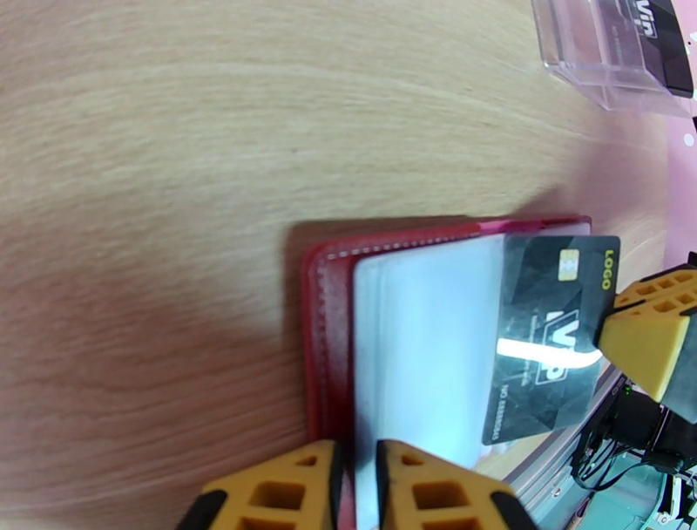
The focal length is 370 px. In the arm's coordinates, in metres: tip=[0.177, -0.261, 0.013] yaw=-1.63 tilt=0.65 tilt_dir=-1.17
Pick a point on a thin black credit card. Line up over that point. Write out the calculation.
Thin black credit card: at (550, 332)
Where the gripper would land: (357, 450)
Offset right in the picture ≈ 0.077 m
Offset up in the picture ≈ 0.021 m
Picture right, in the arm's axes = (cos(yaw), sin(yaw)) = (cos(-1.63), sin(-1.63)) = (-0.059, -0.998)
Picture up, in the arm's axes = (-sin(yaw), cos(yaw)) = (0.998, -0.059)
Move = offset right × picture right + offset up × picture up = 0.077 × (-0.059, -0.998) + 0.021 × (0.998, -0.059) = (0.016, -0.078) m
New position = tip + move = (0.177, -0.261) + (0.016, -0.078) = (0.193, -0.339) m
Distance to move = √(0.016² + (-0.078)²) = 0.080 m
Lined up before moving (within 0.02 m)? 0.080 ≥ 0.02, so no
